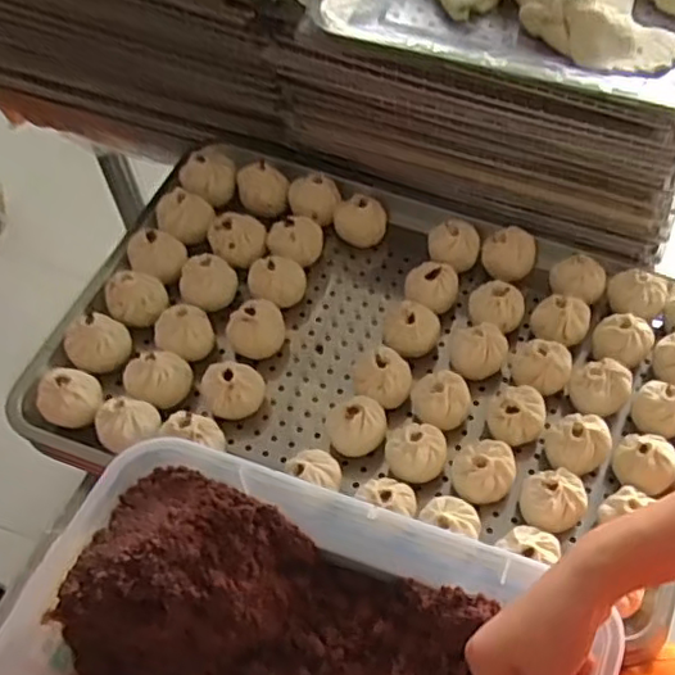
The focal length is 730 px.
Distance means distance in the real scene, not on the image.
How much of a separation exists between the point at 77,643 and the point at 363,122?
20.77 inches

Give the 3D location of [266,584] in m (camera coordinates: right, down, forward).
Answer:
(-0.054, 0.191, 0.540)

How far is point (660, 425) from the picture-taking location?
1.963ft

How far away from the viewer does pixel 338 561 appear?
570mm

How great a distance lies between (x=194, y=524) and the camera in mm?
519

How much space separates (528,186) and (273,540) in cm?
41.6

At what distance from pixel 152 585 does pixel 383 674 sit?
0.624ft

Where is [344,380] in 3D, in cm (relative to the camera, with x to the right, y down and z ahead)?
(0.9, 4.6, 68.2)

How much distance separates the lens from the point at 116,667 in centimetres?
52.3

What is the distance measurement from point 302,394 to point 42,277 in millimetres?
1231

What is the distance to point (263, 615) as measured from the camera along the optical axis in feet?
1.742

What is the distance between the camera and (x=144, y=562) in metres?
0.502

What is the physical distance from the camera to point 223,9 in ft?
2.484

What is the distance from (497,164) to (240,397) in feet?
1.069

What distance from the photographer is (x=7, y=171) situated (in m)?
1.727

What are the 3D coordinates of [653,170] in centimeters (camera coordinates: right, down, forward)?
(28.1, -13.9, 66.4)

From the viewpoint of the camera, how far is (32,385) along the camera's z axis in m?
0.678

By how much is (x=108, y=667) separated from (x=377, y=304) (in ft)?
1.319
